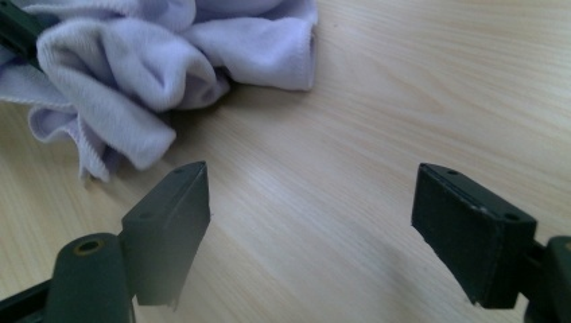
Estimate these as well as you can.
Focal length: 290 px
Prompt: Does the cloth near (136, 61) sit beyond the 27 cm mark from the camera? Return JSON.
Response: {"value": false}

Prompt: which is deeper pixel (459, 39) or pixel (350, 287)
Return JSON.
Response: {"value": "pixel (459, 39)"}

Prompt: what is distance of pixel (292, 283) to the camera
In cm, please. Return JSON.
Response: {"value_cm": 13.5}

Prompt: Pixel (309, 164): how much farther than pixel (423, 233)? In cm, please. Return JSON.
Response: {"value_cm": 7.3}

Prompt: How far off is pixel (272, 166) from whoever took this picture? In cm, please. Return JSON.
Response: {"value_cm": 17.2}

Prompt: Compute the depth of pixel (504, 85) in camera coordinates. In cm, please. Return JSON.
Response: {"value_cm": 17.2}

